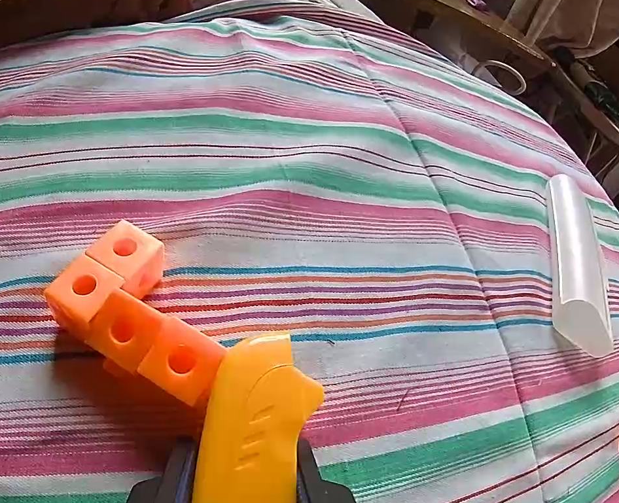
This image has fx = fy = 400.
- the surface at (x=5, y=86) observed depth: 0.18 m
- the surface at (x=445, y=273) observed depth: 0.19 m
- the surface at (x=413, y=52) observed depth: 0.38 m
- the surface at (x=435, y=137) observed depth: 0.27 m
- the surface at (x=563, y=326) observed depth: 0.20 m
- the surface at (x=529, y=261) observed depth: 0.23 m
